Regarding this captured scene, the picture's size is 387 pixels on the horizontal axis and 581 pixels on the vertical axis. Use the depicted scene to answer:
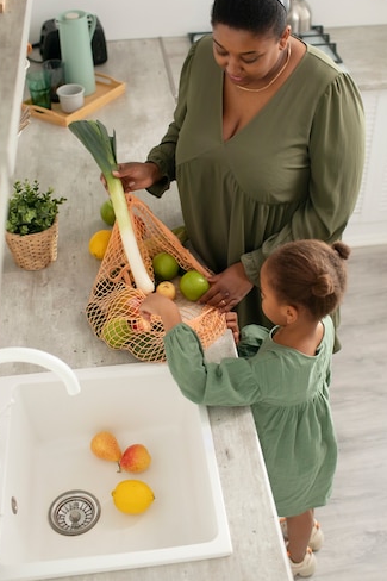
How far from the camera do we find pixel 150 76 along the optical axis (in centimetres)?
269

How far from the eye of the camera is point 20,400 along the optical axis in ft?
4.92

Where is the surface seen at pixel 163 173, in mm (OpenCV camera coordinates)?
(-80, -316, 1851)

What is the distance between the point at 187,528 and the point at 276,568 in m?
0.30

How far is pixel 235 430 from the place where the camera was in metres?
1.37

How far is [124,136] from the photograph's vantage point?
2320 millimetres

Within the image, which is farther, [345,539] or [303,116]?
[345,539]

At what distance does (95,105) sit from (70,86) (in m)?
0.11

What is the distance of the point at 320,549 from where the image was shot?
221cm

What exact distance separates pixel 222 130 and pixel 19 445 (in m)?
0.82

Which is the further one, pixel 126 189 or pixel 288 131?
pixel 126 189

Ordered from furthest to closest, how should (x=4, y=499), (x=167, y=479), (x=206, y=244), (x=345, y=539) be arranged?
(x=345, y=539)
(x=206, y=244)
(x=167, y=479)
(x=4, y=499)

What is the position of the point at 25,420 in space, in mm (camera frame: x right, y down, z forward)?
(-365, 283, 1526)

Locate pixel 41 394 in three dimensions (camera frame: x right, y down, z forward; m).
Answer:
(-0.33, 0.23, 1.52)

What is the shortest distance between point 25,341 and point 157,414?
344mm

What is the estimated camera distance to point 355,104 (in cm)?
147

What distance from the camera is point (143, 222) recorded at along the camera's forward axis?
1.76 meters

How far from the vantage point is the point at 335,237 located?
1.68 metres

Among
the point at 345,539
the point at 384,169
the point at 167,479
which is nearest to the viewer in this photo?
the point at 167,479

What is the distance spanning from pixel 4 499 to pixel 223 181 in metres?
0.83

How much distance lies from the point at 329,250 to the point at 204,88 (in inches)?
21.6

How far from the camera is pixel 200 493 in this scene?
141cm

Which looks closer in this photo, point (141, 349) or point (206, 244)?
point (141, 349)
